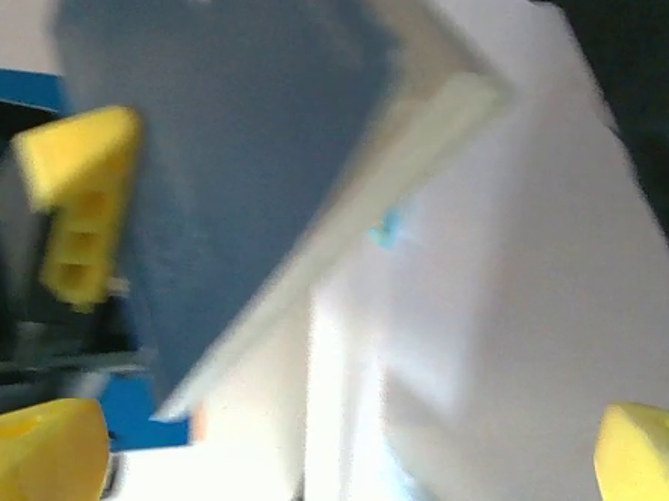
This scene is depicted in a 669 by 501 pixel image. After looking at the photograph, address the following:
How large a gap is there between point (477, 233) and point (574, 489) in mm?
157

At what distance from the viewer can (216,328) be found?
0.15 metres

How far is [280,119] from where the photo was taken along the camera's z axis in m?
0.13

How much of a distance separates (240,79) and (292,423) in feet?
2.10

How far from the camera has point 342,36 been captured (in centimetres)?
10.9

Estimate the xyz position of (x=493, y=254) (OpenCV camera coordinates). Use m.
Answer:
(0.098, 0.002, 0.366)

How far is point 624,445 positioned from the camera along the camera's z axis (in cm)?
8.7

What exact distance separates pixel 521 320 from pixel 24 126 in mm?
272

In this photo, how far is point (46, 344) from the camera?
7.74 inches

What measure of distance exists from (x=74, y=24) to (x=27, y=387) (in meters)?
0.14

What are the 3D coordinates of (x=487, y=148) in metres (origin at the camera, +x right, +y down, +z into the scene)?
(0.097, -0.065, 0.373)

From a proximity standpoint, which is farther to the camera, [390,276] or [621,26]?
[390,276]

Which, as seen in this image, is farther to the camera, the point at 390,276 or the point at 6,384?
the point at 390,276

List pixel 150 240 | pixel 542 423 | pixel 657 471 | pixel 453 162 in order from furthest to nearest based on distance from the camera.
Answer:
pixel 453 162 > pixel 542 423 > pixel 150 240 > pixel 657 471

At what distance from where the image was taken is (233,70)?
0.14 metres

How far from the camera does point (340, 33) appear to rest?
0.359ft

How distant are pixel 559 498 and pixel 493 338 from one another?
0.311ft

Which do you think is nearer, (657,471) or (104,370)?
(657,471)

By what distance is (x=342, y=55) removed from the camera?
10.9cm

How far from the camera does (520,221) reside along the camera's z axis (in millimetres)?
341

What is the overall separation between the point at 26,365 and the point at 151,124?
92mm

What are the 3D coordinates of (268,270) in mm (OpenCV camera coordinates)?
(-14, 4, 131)

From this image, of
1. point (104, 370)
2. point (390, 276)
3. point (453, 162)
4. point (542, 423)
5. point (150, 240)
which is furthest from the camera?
point (390, 276)
